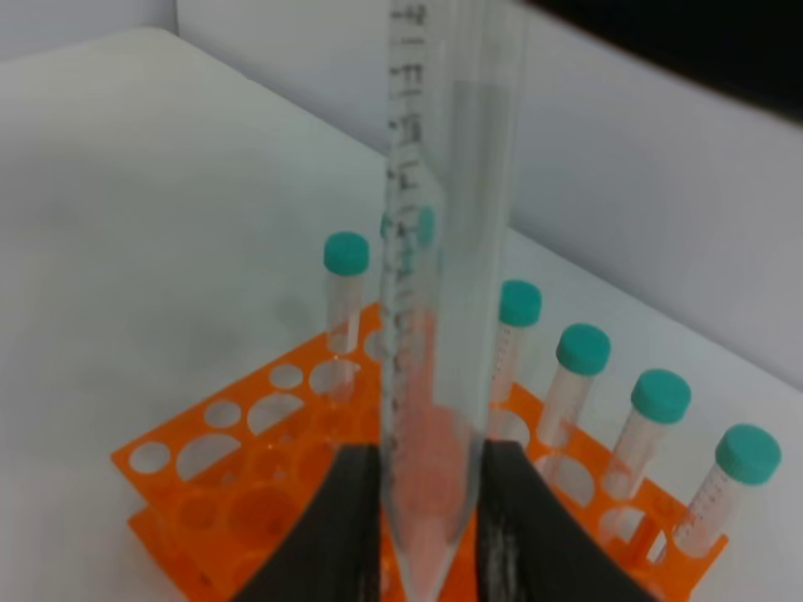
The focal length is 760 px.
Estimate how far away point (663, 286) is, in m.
0.520
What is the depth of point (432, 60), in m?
0.107
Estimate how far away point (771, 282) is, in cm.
46.5
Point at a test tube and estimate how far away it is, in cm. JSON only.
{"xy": [346, 247], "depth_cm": 36.6}
